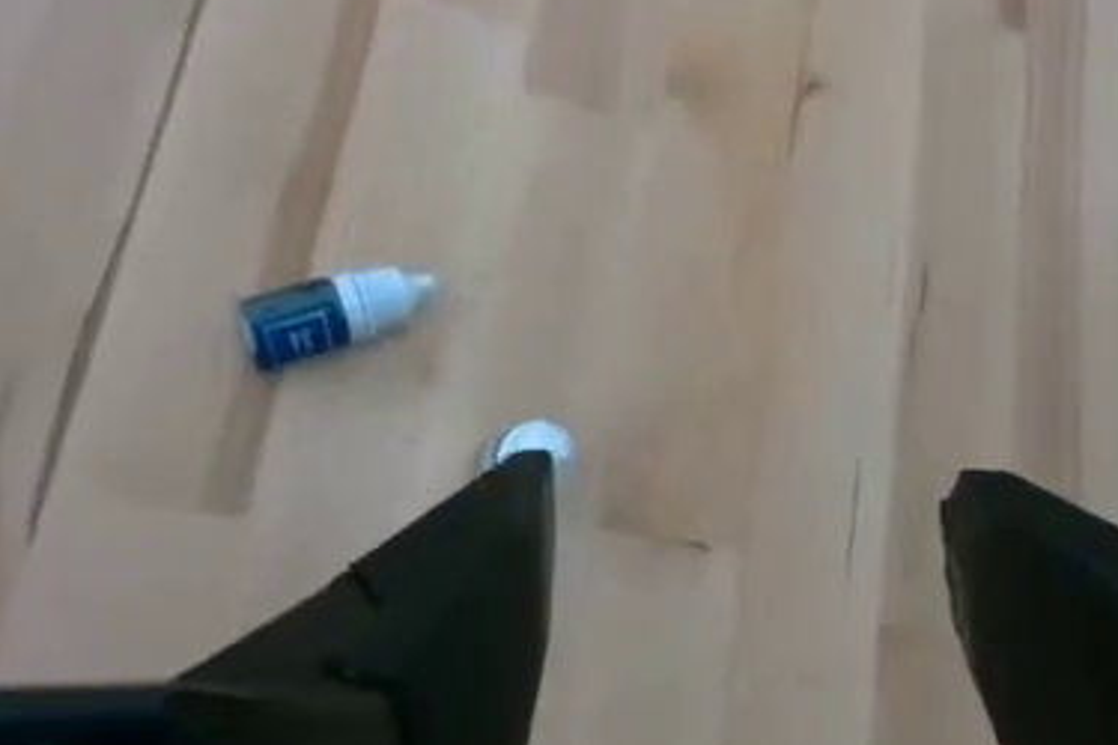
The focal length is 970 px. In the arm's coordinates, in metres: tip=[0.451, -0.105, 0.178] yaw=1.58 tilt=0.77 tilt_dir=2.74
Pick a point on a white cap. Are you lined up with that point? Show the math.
White cap: pixel (383, 293)
Where the gripper would land if lowered straight down: (492, 598)
Offset right in the image ≈ -0.036 m
Offset up in the image ≈ 0.072 m
Image right, in the arm's axes = (cos(yaw), sin(yaw)) = (cos(1.58), sin(1.58)) = (-0.009, 1.000)
Image up, in the arm's axes = (-sin(yaw), cos(yaw)) = (-1.000, -0.009)
Move = offset right × image right + offset up × image up = -0.036 × (-0.009, 1.000) + 0.072 × (-1.000, -0.009) = (-0.072, -0.037) m
Target = tip + move = (0.451, -0.105) + (-0.072, -0.037) = (0.379, -0.142) m
Length of the move = √((-0.072)² + (-0.037)²) = 0.081 m
Lined up (within 0.02 m)? 0.081 ≥ 0.02, so no
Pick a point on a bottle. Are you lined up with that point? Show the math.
Bottle: pixel (311, 320)
Where the gripper would land if lowered straight down: (492, 598)
Offset right in the image ≈ -0.052 m
Offset up in the image ≈ 0.062 m
Image right, in the arm's axes = (cos(yaw), sin(yaw)) = (cos(1.58), sin(1.58)) = (-0.009, 1.000)
Image up, in the arm's axes = (-sin(yaw), cos(yaw)) = (-1.000, -0.009)
Move = offset right × image right + offset up × image up = -0.052 × (-0.009, 1.000) + 0.062 × (-1.000, -0.009) = (-0.062, -0.053) m
Target = tip + move = (0.451, -0.105) + (-0.062, -0.053) = (0.389, -0.158) m
Length of the move = √((-0.062)² + (-0.053)²) = 0.082 m
Lined up (within 0.02 m)? 0.082 ≥ 0.02, so no
